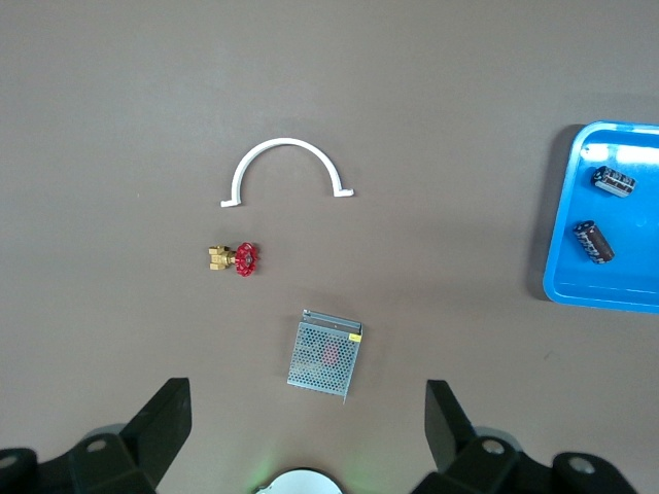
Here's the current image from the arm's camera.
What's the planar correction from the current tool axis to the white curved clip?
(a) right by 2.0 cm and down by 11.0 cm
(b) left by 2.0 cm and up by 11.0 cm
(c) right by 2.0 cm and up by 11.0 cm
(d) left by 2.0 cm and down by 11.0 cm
(c) right by 2.0 cm and up by 11.0 cm
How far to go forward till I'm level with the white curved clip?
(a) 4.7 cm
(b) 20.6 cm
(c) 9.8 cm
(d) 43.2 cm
(d) 43.2 cm
